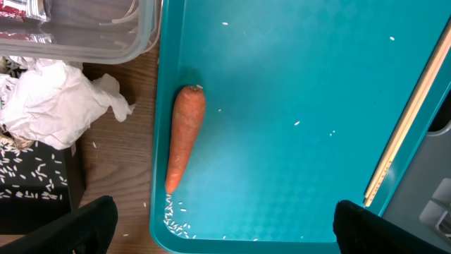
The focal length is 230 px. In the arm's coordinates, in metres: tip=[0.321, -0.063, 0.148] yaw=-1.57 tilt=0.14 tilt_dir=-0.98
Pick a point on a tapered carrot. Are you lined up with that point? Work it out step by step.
Tapered carrot: at (190, 106)
Spot straight below the gripper: (208, 105)
Gap right in the picture ≈ -0.017 m
Gap up in the picture ≈ 0.008 m
Picture right, in the arm's axes = (cos(yaw), sin(yaw)) = (cos(-1.57), sin(-1.57)) = (0.001, -1.000)
Picture up, in the arm's axes = (-sin(yaw), cos(yaw)) = (1.000, 0.001)
Move = gap right · picture right + gap up · picture up = -0.017 · (0.001, -1.000) + 0.008 · (1.000, 0.001) = (0.008, 0.017) m
Target = tip + move = (0.321, -0.063) + (0.008, 0.017) = (0.329, -0.046) m
Length of the move = √(0.008² + 0.017²) = 0.019 m
Lined up (within 0.02 m)? 0.019 < 0.02, so yes
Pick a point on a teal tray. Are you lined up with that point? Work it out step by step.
Teal tray: at (306, 66)
Spot straight below the gripper: (208, 105)
Gap right in the picture ≈ 0.099 m
Gap up in the picture ≈ 0.039 m
Picture right, in the arm's axes = (cos(yaw), sin(yaw)) = (cos(-1.57), sin(-1.57)) = (0.001, -1.000)
Picture up, in the arm's axes = (-sin(yaw), cos(yaw)) = (1.000, 0.001)
Move = gap right · picture right + gap up · picture up = 0.099 · (0.001, -1.000) + 0.039 · (1.000, 0.001) = (0.039, -0.099) m
Target = tip + move = (0.321, -0.063) + (0.039, -0.099) = (0.360, -0.162) m
Length of the move = √(0.039² + (-0.099)²) = 0.106 m
Lined up (within 0.02 m)? 0.106 ≥ 0.02, so no
